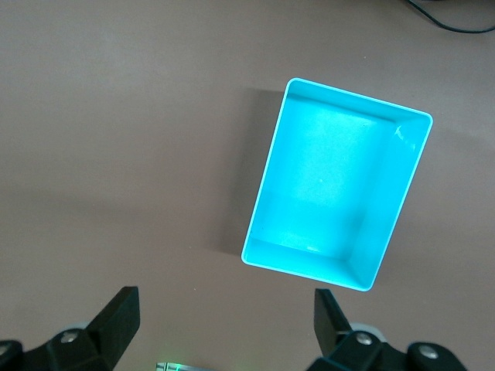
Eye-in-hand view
Question: The turquoise bin at pixel (x=346, y=150) — depth?
Answer: 0.580 meters

Question: Quick check: width of the turquoise bin at pixel (x=346, y=150)?
Answer: 0.250 meters

